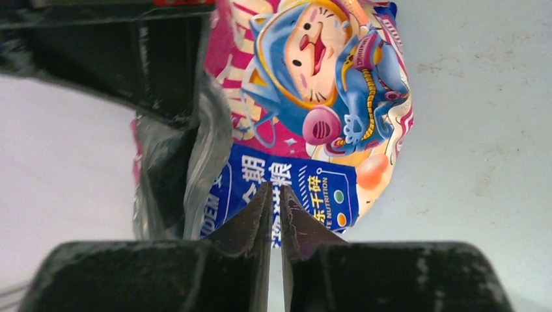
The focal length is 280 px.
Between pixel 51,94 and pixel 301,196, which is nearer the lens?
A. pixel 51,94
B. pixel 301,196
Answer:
B. pixel 301,196
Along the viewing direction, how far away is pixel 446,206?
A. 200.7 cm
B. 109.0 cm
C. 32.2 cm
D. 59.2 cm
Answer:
C. 32.2 cm
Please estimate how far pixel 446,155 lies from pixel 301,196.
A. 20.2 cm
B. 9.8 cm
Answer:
A. 20.2 cm
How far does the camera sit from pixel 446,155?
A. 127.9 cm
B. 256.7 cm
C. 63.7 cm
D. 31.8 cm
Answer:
D. 31.8 cm
